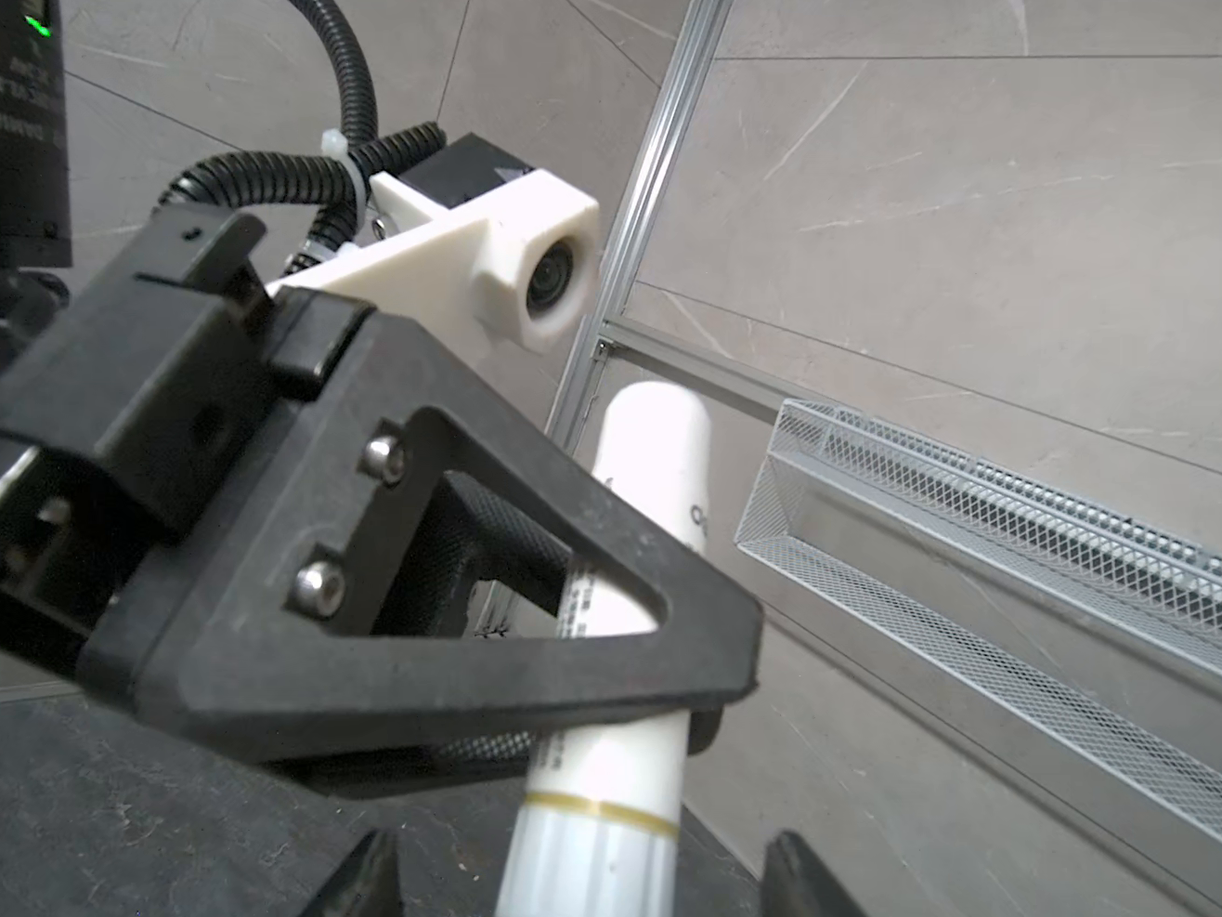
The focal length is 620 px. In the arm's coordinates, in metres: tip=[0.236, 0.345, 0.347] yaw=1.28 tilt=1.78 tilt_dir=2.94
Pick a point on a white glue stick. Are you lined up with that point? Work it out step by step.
White glue stick: pixel (597, 827)
Where the gripper would land if lowered vertically: (578, 857)
Gap right in the image ≈ 0.000 m
Gap up in the image ≈ -0.005 m (measured in the arm's xy plane; from this camera angle, the point appears above the landing spot)
Image right, in the arm's axes = (cos(yaw), sin(yaw)) = (cos(1.28), sin(1.28)) = (0.287, 0.958)
Image up, in the arm's axes = (-sin(yaw), cos(yaw)) = (-0.958, 0.287)
Move = gap right × image right + gap up × image up = 0.000 × (0.287, 0.958) + (-0.005) × (-0.958, 0.287) = (0.005, -0.001) m
Goal = tip + move = (0.236, 0.345) + (0.005, -0.001) = (0.241, 0.344) m
Length of the move = √(0.005² + (-0.001)²) = 0.005 m
Lined up (within 0.02 m)? 0.005 < 0.02, so yes
